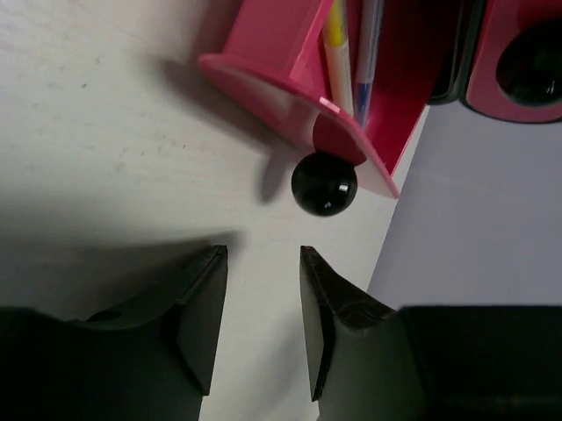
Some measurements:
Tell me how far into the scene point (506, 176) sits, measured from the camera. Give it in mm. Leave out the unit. 586
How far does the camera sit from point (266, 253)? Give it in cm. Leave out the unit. 19.9
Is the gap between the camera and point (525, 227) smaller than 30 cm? No.
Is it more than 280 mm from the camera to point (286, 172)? No.
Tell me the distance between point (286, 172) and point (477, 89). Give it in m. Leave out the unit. 0.112
